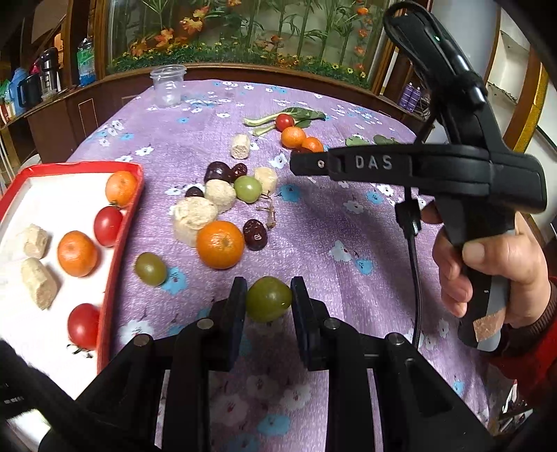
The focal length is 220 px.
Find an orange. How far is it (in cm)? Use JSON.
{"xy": [219, 239], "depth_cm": 14.4}
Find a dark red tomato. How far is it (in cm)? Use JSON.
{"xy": [109, 218], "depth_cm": 13.5}
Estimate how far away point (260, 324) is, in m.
0.137
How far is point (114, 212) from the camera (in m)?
0.140
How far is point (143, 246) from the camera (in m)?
0.159
